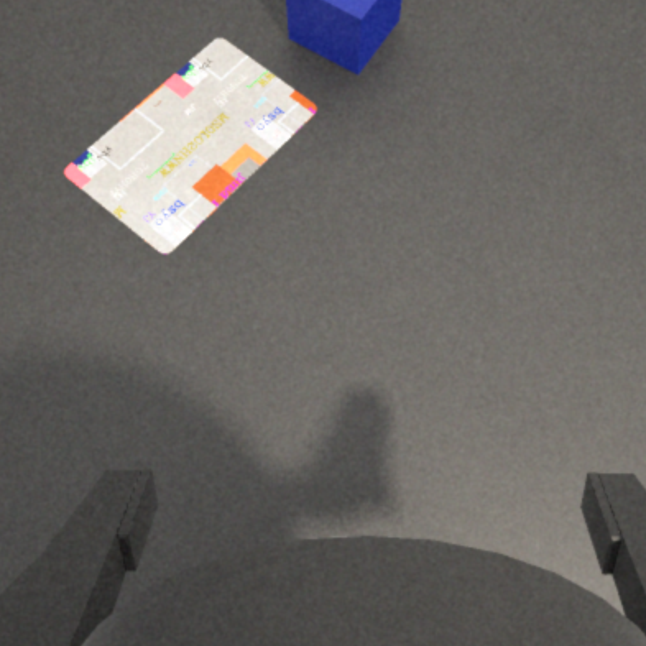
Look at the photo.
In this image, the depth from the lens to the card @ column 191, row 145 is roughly 30 cm.
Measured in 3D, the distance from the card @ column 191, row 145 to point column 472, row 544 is 18 cm.
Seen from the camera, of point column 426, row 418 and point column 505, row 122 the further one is point column 505, row 122.
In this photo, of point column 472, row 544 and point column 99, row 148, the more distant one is point column 99, row 148.
